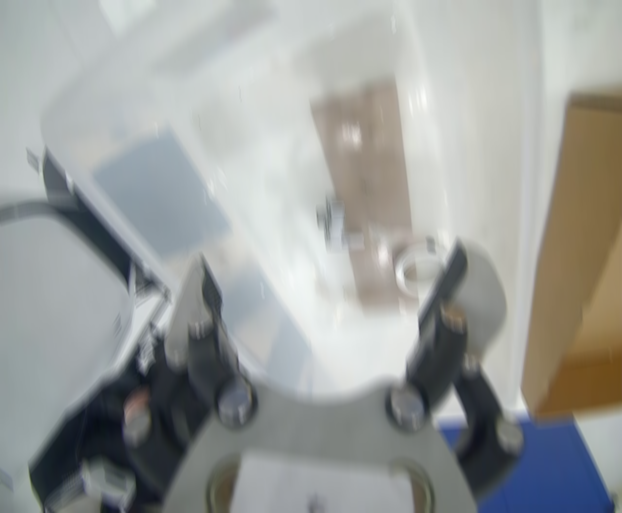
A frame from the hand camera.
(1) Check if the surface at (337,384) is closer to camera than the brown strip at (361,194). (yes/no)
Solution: No
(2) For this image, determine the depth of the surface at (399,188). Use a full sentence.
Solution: Along the camera's viewing axis, the surface at (399,188) is 18.6 centimeters out.
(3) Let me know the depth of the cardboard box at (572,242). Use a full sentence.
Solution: The camera sees the cardboard box at (572,242) at a depth of 16.7 centimeters.
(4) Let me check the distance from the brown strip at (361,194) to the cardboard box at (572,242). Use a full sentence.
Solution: Taking depth into account, the brown strip at (361,194) and the cardboard box at (572,242) are 16.2 centimeters apart.
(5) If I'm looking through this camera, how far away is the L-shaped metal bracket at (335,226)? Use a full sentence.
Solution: The distance between the camera and the L-shaped metal bracket at (335,226) comes out to 19.0 centimeters.
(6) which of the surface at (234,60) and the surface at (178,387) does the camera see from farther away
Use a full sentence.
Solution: Ranking the surface at (234,60) and the surface at (178,387) by depth, the farther comes out as the surface at (234,60).
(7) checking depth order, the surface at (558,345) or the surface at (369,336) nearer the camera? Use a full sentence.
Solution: The surface at (558,345) and the surface at (369,336) differ in depth, and the closer of them is the surface at (558,345).
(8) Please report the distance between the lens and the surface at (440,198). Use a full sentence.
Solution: The surface at (440,198) sits 18.8 centimeters from the camera.
